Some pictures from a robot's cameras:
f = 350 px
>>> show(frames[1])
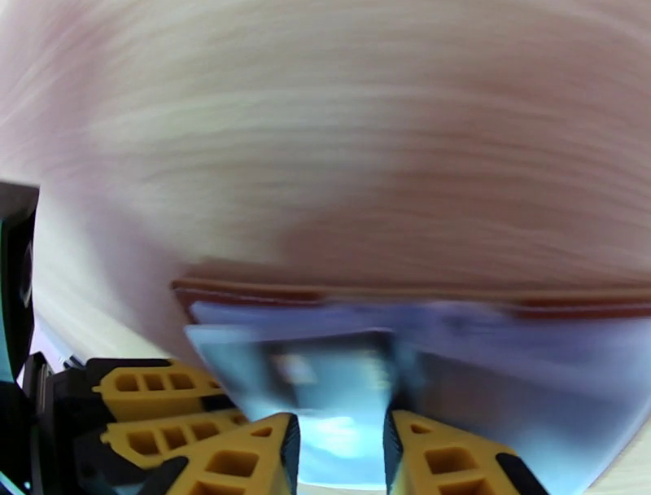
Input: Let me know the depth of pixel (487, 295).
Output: 0.067 m.
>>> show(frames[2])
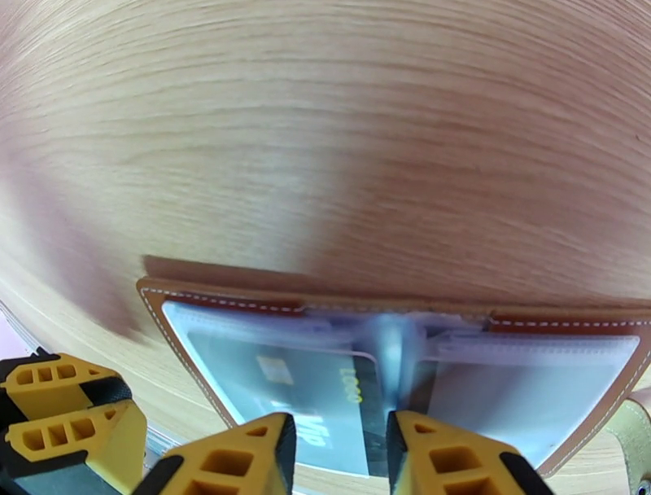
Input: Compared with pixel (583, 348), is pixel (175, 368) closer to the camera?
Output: No.
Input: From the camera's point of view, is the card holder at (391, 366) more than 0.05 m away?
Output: Yes.
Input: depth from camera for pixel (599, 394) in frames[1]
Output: 0.065 m.
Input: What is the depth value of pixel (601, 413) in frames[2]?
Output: 0.074 m.
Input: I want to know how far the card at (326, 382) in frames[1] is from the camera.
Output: 0.091 m.
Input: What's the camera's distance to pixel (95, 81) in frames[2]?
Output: 0.062 m.
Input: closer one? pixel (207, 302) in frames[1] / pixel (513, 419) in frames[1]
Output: Pixel (513, 419) in frames[1].
